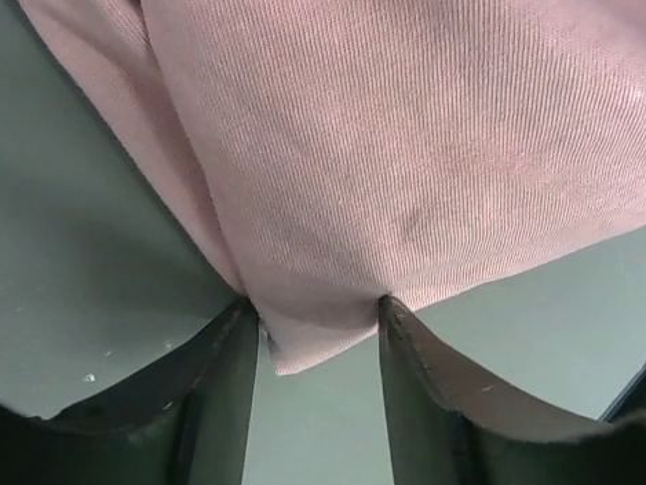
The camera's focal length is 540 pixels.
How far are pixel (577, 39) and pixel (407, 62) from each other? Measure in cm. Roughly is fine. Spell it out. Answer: Three centimetres
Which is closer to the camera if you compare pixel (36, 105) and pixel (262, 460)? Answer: Pixel (36, 105)
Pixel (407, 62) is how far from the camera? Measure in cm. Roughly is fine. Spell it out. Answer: Ten centimetres
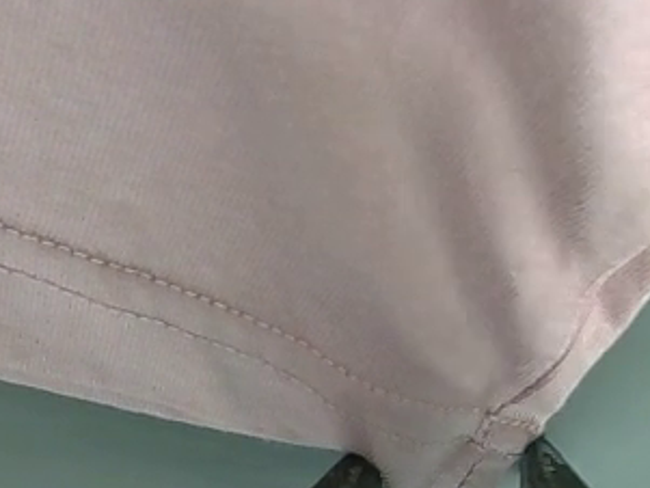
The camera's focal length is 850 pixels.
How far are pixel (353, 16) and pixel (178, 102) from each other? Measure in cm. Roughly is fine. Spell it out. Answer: Two centimetres
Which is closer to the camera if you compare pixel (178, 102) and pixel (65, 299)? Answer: Pixel (178, 102)
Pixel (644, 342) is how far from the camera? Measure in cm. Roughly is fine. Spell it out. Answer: Twelve centimetres
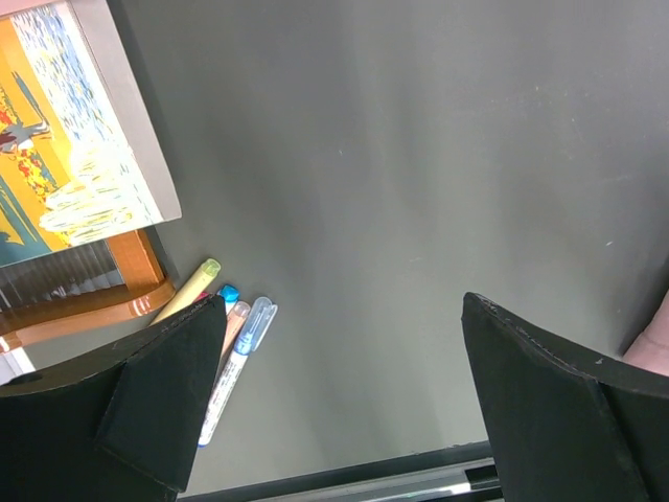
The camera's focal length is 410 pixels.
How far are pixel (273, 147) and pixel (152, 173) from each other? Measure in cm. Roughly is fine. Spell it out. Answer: Seven centimetres
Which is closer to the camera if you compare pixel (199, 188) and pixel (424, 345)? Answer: Pixel (199, 188)
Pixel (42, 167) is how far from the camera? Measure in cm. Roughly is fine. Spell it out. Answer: Nineteen centimetres
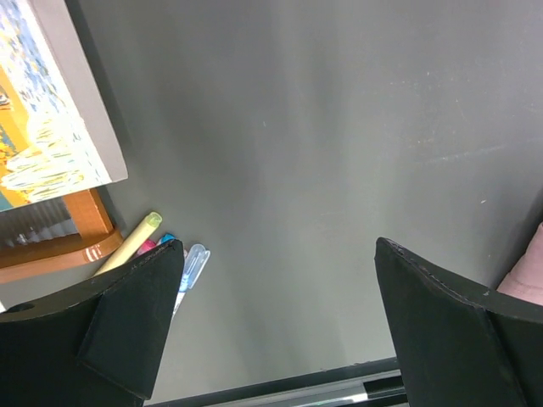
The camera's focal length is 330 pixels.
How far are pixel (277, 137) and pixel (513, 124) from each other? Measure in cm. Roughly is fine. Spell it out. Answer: Seventeen centimetres
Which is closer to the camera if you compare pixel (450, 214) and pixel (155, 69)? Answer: Pixel (155, 69)
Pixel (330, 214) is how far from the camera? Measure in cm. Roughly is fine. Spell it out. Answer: Twenty-six centimetres
